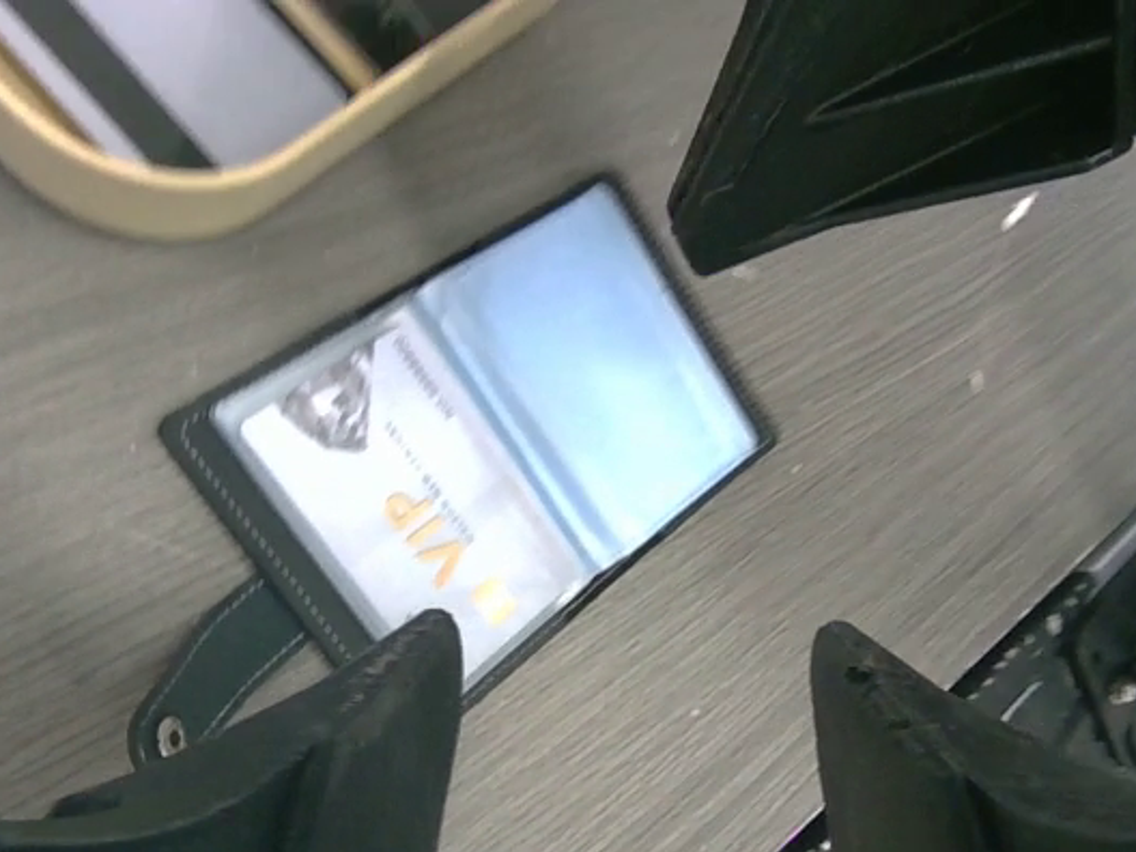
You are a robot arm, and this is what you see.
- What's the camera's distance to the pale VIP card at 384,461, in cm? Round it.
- approx. 24 cm
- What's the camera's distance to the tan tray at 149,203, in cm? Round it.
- approx. 19 cm
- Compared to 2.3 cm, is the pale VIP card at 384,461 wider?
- yes
